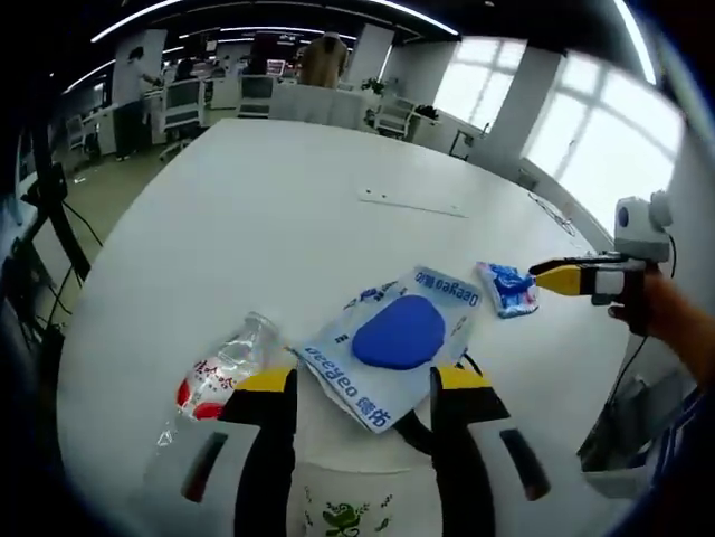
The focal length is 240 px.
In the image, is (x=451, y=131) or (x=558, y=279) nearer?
(x=558, y=279)

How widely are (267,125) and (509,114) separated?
119.32 inches

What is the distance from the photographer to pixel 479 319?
30.6 cm

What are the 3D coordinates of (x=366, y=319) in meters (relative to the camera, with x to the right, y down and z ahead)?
(0.003, 0.055, 0.240)

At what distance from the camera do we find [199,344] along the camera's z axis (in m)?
0.177

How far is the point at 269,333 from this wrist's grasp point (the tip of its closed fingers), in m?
0.093

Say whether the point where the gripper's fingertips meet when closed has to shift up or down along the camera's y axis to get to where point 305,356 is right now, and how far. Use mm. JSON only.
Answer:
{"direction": "down", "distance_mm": 22}

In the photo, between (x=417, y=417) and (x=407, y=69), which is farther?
(x=407, y=69)

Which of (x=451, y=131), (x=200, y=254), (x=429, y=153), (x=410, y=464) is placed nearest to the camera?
(x=410, y=464)

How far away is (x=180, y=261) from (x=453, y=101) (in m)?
4.436

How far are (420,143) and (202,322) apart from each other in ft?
11.455

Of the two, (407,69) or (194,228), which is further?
(407,69)

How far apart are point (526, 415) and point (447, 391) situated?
25.9 cm

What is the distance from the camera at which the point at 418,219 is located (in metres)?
0.452

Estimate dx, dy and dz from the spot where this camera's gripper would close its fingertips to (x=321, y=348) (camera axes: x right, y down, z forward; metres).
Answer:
(-0.035, 0.022, 0.074)

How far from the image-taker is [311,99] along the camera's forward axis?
2.770 ft

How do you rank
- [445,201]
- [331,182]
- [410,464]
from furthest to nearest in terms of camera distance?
[445,201], [331,182], [410,464]

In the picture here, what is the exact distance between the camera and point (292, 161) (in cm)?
49.5

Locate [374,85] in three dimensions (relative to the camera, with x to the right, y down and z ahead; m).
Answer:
(0.156, -2.580, 2.634)

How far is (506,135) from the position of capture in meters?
2.265

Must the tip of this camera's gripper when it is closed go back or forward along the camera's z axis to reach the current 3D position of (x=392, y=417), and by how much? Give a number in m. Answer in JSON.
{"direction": "forward", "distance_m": 0.024}

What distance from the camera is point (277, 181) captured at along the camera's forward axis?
0.415 meters

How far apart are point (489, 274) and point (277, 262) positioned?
31.4 centimetres

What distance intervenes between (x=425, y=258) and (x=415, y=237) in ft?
0.174

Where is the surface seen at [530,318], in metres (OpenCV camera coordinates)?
(0.301, 0.094, 0.341)

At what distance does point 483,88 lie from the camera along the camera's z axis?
248.7 cm

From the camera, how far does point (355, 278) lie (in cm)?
29.6
